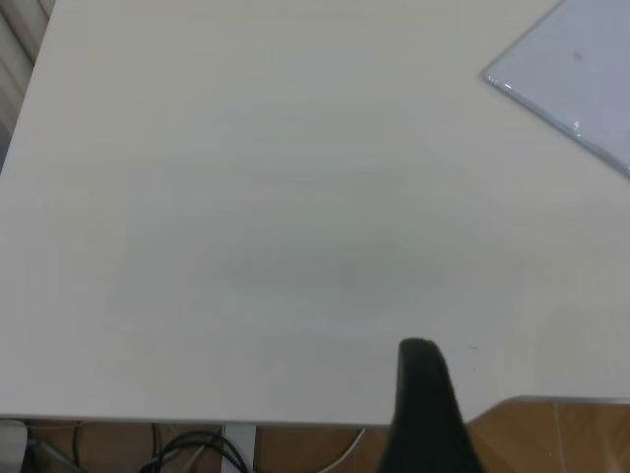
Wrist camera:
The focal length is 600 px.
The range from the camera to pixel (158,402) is 456 mm.
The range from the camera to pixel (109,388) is 461 mm.
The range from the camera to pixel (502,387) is 458 mm.
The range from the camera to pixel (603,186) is 529 mm.
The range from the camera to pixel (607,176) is 534 mm.
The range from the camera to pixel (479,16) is 616 mm.
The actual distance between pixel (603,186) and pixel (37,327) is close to 486 mm.
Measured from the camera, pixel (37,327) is 483 mm away.
